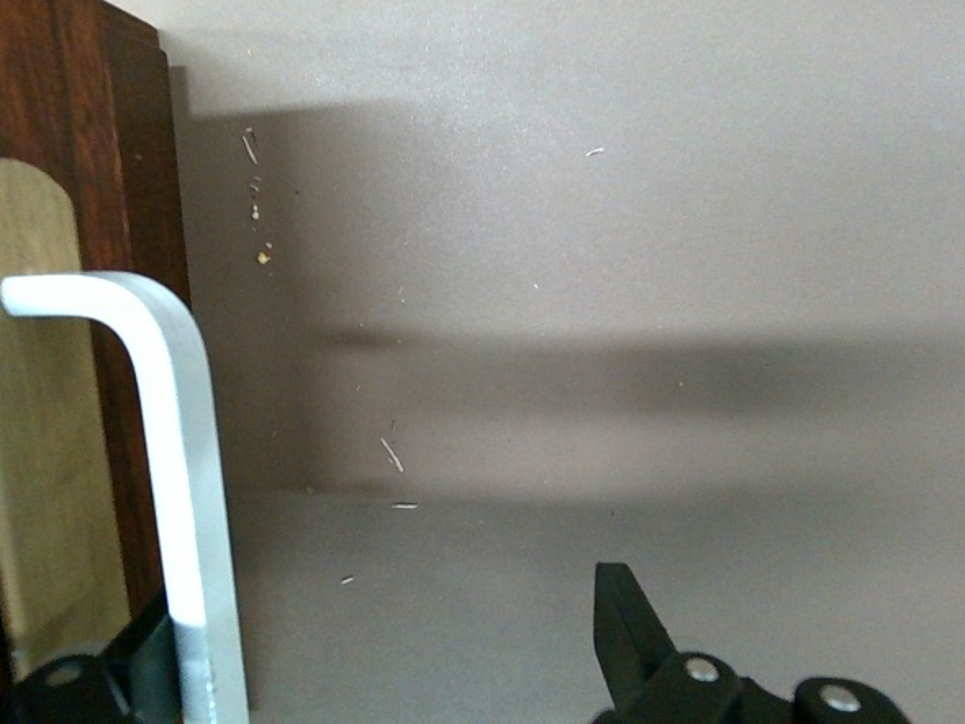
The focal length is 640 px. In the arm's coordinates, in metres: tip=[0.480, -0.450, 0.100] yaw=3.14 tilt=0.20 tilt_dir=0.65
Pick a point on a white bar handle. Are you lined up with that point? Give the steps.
White bar handle: at (146, 315)
Going straight down, the gripper lands at: (464, 432)
Error right in the image ~ -0.038 m
Error up in the image ~ 0.076 m
Image right, in the arm's axes = (cos(yaw), sin(yaw)) = (cos(3.14), sin(3.14)) = (-1.000, 0.002)
Image up, in the arm's axes = (-sin(yaw), cos(yaw)) = (-0.002, -1.000)
Move = error right * image right + error up * image up = -0.038 * (-1.000, 0.002) + 0.076 * (-0.002, -1.000) = (0.038, -0.076) m
Goal = tip + move = (0.480, -0.450) + (0.038, -0.076) = (0.518, -0.526) m
Length of the move = sqrt(0.038**2 + (-0.076)**2) = 0.085 m
Lined up (within 0.02 m)? 0.085 >= 0.02, so no
